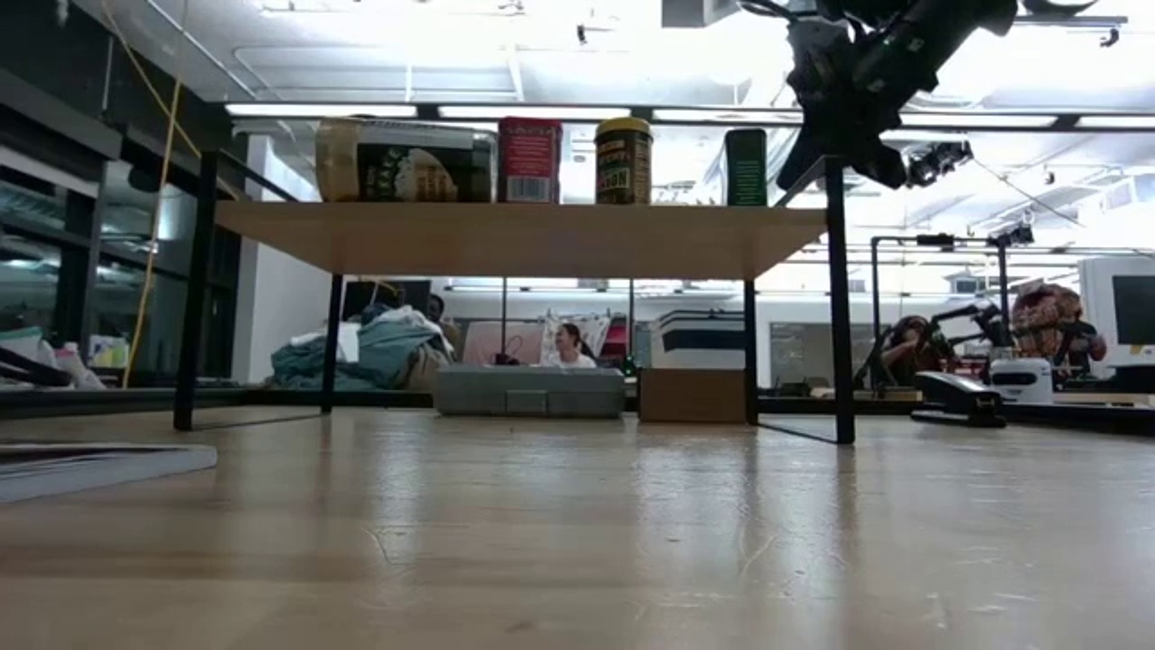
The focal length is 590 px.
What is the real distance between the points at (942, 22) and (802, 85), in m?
0.12
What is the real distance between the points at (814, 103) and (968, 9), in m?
0.13
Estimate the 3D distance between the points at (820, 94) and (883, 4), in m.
0.10
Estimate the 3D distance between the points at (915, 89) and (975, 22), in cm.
6.4
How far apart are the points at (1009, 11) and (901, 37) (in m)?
0.08
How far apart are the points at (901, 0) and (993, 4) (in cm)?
6.9
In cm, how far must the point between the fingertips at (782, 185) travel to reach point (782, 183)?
0.5
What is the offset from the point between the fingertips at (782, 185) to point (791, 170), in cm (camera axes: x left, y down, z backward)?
-0.4, -1.0, 1.0
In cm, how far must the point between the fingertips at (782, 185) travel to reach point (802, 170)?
2.1
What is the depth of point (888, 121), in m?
0.50
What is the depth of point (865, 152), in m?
0.50
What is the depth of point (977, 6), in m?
0.46
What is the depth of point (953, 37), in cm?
46.9
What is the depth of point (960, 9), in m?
0.46
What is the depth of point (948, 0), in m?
0.46
